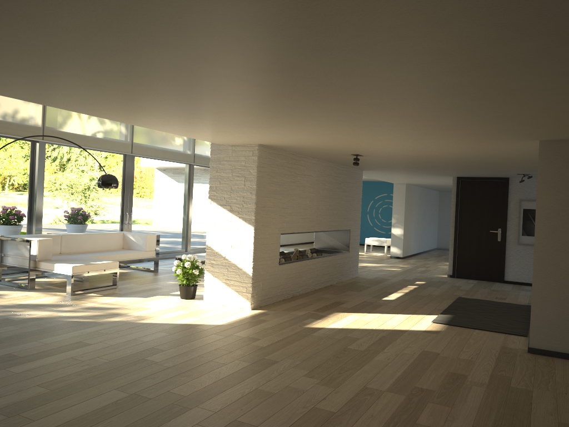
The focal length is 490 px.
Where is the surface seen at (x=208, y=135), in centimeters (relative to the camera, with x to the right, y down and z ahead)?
(-81, -76, 523)

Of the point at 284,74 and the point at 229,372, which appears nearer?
the point at 284,74

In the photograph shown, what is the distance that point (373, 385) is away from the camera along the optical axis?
351 centimetres

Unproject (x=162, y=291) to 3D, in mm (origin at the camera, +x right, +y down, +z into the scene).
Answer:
(-1658, 1148, 6699)

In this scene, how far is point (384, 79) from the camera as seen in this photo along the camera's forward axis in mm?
2665

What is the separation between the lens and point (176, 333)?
464 cm

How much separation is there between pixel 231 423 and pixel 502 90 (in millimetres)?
2427

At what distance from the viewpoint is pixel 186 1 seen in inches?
68.7

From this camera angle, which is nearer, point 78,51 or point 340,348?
point 78,51

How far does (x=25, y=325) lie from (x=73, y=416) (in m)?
2.25

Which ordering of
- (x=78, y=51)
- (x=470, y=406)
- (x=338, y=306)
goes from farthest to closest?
(x=338, y=306) > (x=470, y=406) > (x=78, y=51)

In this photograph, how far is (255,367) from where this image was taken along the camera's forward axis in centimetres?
376

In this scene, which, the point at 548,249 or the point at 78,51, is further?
the point at 548,249

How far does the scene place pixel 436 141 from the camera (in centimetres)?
489

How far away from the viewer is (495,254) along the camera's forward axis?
919 cm

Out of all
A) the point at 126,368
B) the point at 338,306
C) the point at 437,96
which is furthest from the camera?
the point at 338,306

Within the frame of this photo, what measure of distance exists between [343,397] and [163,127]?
9.81ft

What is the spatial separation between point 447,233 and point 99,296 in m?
12.9

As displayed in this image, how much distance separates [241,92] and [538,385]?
3031mm

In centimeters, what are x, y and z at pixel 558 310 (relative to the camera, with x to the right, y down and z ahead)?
(245, 93, 442)

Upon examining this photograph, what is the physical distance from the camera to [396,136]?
469 centimetres

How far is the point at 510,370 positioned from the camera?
13.1ft

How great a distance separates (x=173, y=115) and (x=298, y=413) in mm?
2515
